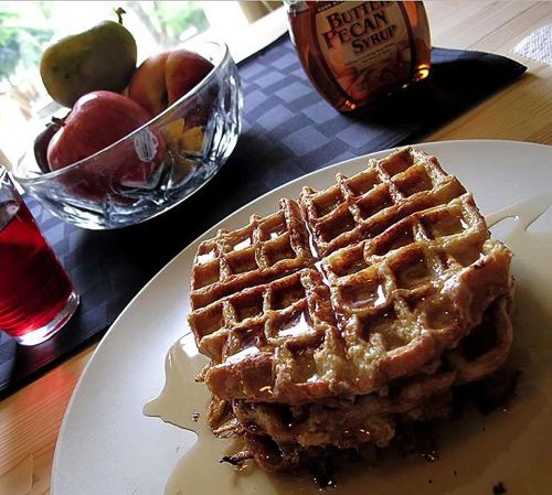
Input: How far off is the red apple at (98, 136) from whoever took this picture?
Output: 23.6 in.
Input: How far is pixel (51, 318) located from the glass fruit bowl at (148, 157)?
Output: 4.5 in.
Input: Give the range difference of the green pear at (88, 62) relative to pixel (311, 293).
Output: 8.5 in.
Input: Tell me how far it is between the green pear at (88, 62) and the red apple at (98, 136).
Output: 3.3 in.
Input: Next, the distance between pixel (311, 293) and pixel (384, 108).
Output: 8.5 in.
